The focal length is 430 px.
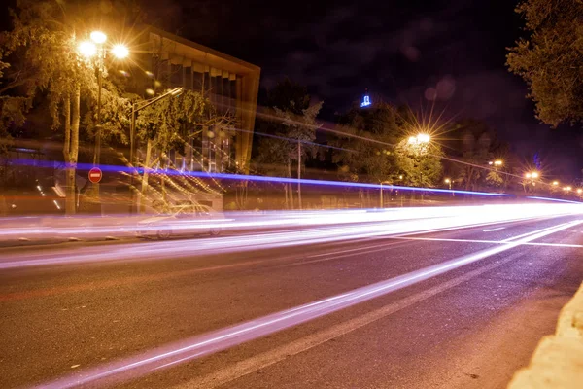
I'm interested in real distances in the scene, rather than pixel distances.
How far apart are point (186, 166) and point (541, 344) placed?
36063 mm

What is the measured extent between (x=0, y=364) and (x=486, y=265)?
10069mm

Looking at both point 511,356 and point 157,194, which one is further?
point 157,194

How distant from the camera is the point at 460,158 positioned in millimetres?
66438

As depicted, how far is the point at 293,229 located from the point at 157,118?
1022 centimetres

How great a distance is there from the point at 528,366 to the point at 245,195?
3901cm

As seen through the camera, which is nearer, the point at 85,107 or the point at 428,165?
the point at 85,107

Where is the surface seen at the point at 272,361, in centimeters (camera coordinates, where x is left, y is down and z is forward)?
(20, 172, 447)

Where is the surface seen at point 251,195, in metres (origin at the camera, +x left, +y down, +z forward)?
(4.05, 0.15, 43.50)

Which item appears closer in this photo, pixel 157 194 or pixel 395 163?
pixel 157 194

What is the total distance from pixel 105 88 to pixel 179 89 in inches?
166

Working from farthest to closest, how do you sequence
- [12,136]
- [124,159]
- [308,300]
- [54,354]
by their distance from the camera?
[124,159] → [12,136] → [308,300] → [54,354]

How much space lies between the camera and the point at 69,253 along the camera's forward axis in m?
12.8

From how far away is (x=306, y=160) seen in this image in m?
46.5

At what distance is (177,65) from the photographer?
37.3 metres

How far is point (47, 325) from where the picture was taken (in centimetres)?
562

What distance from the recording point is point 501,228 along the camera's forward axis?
81.1 feet

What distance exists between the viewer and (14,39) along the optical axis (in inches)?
759

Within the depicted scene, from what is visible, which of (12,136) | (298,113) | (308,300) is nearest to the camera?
(308,300)

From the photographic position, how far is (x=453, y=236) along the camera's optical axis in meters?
18.7

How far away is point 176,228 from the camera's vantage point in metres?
18.3

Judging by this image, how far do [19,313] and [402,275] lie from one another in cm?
702

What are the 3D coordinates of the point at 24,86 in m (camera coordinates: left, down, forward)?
(13.21, -5.37, 21.45)
